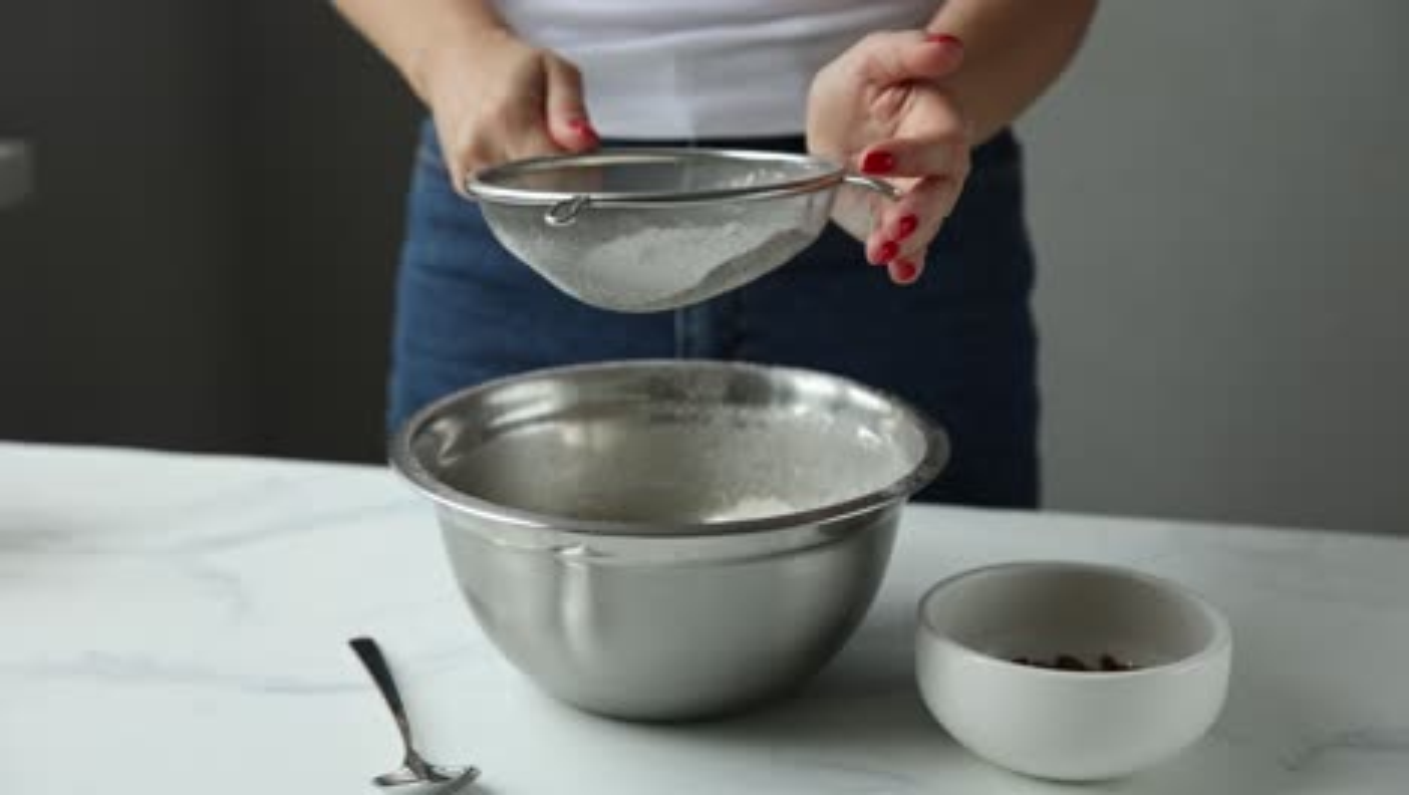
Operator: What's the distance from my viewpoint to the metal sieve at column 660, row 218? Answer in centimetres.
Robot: Looks like 126.7 cm.
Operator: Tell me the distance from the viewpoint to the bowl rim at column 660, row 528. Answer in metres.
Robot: It's 1.145 m away.
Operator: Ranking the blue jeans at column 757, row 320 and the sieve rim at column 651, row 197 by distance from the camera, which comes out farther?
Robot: The blue jeans is further.
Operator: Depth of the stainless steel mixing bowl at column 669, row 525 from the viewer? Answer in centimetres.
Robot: About 115.7 cm.
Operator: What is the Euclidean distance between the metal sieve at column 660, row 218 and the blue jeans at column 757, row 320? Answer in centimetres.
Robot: ~32.7 cm
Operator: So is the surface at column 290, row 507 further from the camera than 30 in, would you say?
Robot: yes
